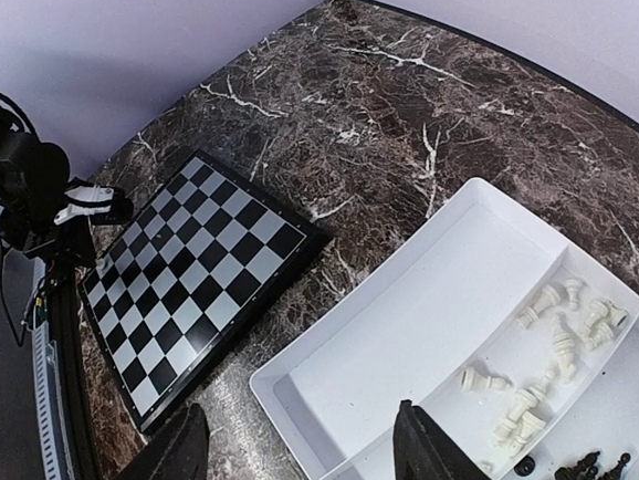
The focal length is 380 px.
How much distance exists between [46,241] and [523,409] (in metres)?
0.497

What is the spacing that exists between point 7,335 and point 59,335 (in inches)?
8.21

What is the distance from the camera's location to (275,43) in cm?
66.2

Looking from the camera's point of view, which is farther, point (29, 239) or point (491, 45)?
point (491, 45)

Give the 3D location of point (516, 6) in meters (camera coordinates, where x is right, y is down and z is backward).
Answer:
(0.256, -0.294, -0.375)

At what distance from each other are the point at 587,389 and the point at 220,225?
0.399 metres

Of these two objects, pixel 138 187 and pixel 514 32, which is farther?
pixel 138 187

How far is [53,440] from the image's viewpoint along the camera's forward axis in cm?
37.0

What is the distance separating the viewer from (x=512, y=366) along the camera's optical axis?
25.4 centimetres

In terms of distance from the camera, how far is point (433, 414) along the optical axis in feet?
0.852

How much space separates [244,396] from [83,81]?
0.662 metres

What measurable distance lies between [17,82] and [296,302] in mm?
682

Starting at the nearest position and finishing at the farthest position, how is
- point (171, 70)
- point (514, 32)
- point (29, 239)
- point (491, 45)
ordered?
point (29, 239)
point (514, 32)
point (491, 45)
point (171, 70)

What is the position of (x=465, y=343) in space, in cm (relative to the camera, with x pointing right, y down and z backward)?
(11.7, 8.2, -28.0)

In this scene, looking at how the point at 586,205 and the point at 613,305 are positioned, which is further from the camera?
the point at 586,205

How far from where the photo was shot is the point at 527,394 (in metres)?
0.232

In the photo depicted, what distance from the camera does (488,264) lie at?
304 mm

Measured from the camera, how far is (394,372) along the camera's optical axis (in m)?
0.290

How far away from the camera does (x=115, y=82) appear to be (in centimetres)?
63.7

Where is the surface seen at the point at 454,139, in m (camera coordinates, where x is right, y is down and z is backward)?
(0.148, -0.108, -0.386)

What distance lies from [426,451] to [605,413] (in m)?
0.244

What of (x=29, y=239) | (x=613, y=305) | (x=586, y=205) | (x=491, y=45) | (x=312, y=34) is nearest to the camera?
(x=613, y=305)

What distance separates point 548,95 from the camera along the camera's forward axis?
0.367m
